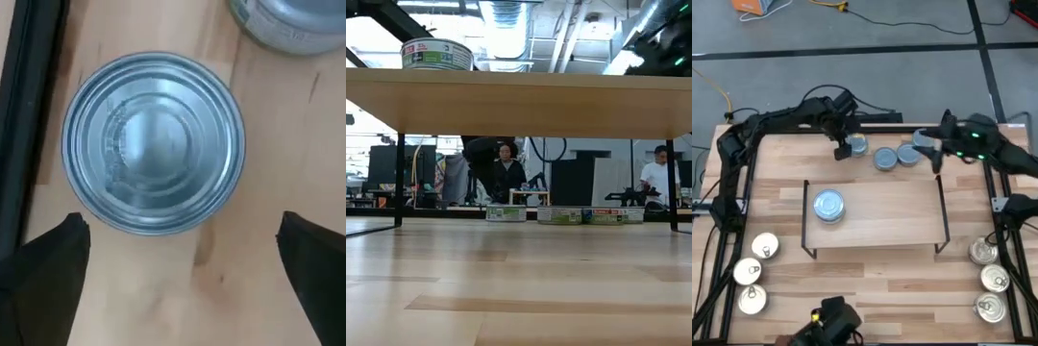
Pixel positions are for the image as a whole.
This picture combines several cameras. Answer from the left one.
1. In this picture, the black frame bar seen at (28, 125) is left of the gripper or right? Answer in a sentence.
The lateral correction needed for the black frame bar seen at (28, 125) is to the left.
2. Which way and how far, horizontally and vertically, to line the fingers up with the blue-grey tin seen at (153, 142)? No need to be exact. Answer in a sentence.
Lining the jaws up with the blue-grey tin seen at (153, 142) requires a translation of 11 mm to the left and 21 mm up.
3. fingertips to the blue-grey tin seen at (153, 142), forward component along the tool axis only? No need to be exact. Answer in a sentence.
Along the tool axis, the blue-grey tin seen at (153, 142) sits beyond the tool tip by 42 mm.
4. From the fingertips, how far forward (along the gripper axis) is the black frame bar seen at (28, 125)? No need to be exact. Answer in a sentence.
Along the tool axis, the black frame bar seen at (28, 125) sits beyond the tool tip by 67 mm.
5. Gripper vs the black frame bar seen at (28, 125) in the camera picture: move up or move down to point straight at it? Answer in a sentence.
Aiming the end effector at the black frame bar seen at (28, 125) requires, in the camera image, a move up.
